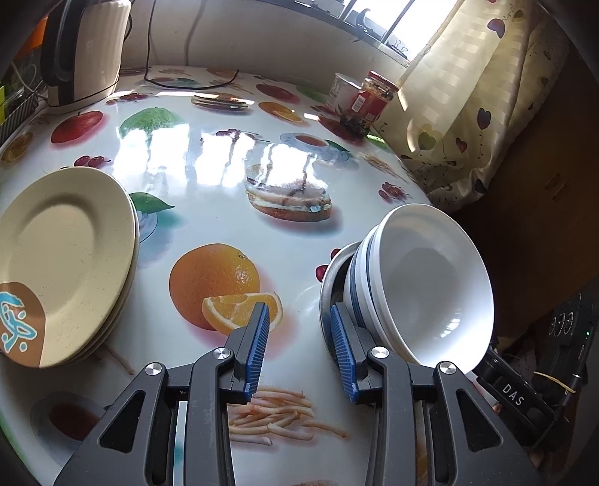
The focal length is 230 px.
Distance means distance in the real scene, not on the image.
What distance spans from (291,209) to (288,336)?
11.8cm

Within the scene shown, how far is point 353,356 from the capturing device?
75mm

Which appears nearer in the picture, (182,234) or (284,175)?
(182,234)

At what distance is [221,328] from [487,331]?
0.178 meters

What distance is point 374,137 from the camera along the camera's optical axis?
44.9cm

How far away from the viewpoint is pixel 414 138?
1.614ft

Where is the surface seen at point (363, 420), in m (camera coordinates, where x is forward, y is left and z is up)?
(0.132, -0.049, -0.127)

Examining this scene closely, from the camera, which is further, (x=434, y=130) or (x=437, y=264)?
(x=434, y=130)

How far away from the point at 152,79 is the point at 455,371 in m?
0.529

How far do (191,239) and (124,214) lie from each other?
56 millimetres

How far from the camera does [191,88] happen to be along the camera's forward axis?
0.286 m

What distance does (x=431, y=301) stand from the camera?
5.82 inches

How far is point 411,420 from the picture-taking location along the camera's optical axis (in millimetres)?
43

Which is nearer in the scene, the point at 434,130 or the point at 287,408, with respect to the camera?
the point at 287,408

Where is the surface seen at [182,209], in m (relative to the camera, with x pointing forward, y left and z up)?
(0.168, 0.093, 0.033)

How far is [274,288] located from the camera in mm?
166

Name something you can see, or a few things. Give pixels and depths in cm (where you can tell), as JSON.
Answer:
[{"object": "metal dish", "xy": [331, 277]}, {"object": "table", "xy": [224, 157], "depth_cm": 22.0}]

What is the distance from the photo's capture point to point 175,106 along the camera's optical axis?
0.792ft
